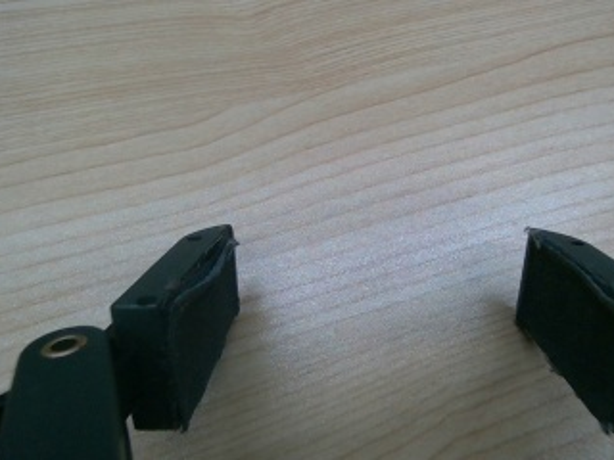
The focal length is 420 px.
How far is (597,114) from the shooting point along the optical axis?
5.45 inches

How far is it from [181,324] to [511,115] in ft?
0.418

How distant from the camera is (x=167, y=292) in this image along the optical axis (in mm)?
68

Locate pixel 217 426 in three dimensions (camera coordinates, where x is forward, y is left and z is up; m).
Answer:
(0.101, 0.021, -0.047)

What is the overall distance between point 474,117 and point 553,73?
0.041 metres

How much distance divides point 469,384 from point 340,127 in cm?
8.7

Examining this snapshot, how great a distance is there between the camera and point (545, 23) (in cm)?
16.1

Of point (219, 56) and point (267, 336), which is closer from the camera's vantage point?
point (267, 336)

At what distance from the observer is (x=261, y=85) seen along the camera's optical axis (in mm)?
148

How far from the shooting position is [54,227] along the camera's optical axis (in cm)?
12.5

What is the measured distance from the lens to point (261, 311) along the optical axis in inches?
4.46

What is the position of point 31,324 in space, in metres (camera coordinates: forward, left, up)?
(0.113, 0.071, -0.025)

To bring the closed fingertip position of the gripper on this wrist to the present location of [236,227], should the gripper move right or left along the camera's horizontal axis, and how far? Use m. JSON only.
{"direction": "left", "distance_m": 0.039}

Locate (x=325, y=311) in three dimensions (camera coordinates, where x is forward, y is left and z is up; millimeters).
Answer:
(113, -5, -22)

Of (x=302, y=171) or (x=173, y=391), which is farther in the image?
(x=302, y=171)

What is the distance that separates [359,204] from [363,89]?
1.87 inches

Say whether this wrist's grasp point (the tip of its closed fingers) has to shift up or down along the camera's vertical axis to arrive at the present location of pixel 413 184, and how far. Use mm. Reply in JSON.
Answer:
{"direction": "up", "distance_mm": 22}

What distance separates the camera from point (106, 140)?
13.9 centimetres

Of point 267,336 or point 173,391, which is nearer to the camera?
point 173,391

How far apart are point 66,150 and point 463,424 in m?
0.141

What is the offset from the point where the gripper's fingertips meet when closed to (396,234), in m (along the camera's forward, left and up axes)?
(0.009, -0.008, 0.006)

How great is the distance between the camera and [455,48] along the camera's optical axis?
0.508 feet

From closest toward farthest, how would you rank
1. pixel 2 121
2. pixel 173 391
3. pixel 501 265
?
1. pixel 173 391
2. pixel 501 265
3. pixel 2 121

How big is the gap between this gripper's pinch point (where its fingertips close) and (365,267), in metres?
0.006

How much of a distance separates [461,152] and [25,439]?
12.7cm

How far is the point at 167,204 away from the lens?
0.127 m

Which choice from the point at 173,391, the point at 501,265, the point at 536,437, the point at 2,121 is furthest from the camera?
the point at 2,121
